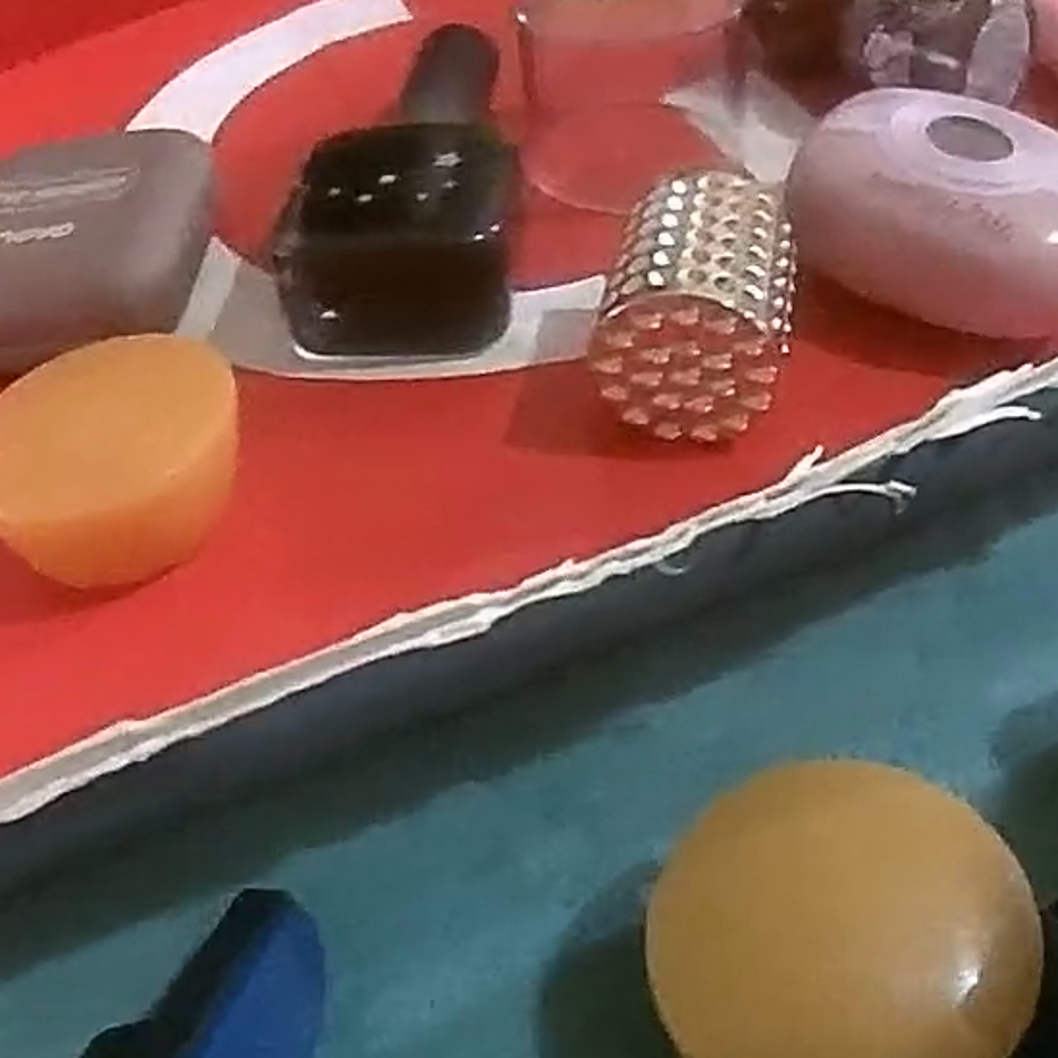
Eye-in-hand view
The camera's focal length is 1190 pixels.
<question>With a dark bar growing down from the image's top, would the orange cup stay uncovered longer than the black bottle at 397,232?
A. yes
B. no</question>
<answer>A</answer>
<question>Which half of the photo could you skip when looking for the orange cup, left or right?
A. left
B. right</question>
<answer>B</answer>
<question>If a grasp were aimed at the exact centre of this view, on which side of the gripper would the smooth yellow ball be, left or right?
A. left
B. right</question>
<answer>B</answer>
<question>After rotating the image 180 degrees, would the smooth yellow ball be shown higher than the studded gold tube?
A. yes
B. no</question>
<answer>A</answer>
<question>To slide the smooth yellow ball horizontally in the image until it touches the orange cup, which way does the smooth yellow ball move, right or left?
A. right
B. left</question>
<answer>B</answer>
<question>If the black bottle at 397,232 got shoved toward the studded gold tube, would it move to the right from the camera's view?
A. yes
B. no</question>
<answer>A</answer>
